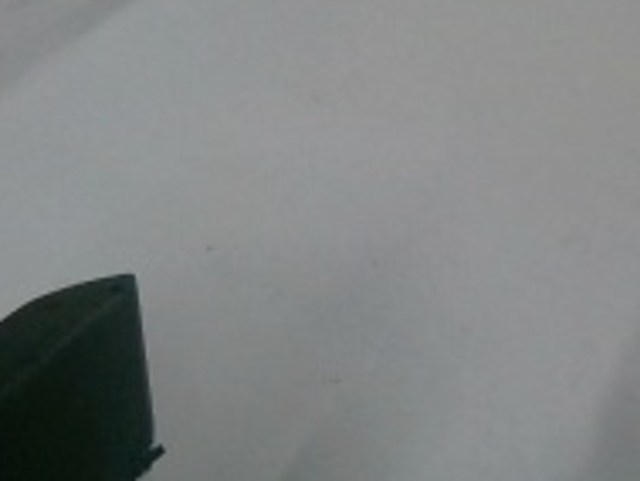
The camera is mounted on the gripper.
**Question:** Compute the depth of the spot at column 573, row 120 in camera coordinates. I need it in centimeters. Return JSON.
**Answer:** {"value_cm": 18.3}

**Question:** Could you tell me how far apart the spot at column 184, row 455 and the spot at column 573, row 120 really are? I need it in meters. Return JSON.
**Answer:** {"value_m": 0.124}

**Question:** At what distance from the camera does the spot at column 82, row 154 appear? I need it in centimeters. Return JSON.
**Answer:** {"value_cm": 17.2}

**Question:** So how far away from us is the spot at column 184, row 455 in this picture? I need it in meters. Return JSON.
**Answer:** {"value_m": 0.129}

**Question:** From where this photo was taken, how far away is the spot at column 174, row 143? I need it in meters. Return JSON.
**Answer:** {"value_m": 0.175}

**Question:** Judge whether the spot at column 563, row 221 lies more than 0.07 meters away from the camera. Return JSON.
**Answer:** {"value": true}

